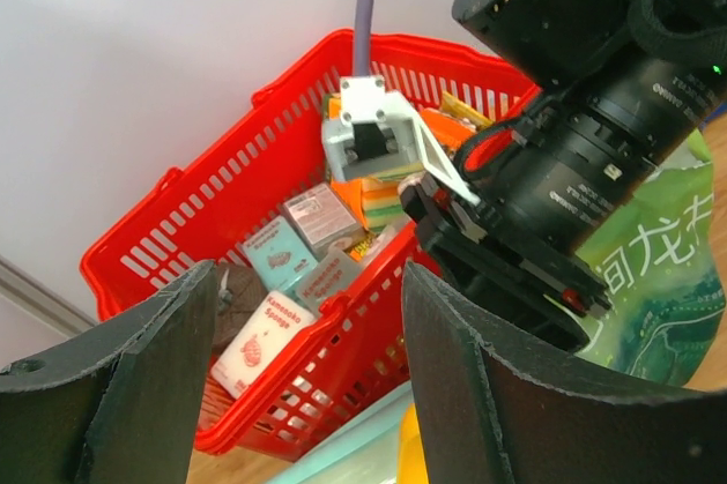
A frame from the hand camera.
Which way must you shift to be aligned with the green bag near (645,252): left or right?
right

